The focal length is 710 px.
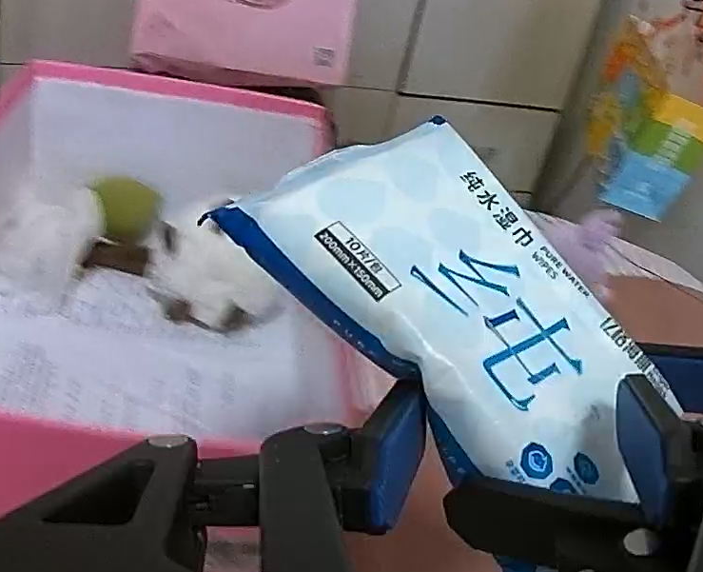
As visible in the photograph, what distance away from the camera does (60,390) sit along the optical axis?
36.0cm

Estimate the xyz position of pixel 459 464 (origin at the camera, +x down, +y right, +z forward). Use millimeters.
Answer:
(37, 22, 144)

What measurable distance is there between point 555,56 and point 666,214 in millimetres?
417

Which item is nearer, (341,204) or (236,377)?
(341,204)

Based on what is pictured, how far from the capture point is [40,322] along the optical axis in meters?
0.395

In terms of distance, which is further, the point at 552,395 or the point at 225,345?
the point at 225,345

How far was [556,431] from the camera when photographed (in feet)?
0.485

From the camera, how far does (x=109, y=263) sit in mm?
443

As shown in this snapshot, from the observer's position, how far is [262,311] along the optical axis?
0.421 m

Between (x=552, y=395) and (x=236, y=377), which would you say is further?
(x=236, y=377)

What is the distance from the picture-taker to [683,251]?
967mm

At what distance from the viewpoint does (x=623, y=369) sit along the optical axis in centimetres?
16.3

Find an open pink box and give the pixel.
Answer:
(79, 413)

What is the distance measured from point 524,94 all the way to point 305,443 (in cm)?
128.6

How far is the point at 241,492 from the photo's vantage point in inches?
3.95

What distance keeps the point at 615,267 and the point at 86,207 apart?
436 mm

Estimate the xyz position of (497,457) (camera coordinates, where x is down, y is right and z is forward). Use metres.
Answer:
(0.036, 0.029, 0.142)

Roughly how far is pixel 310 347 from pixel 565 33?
1055 millimetres
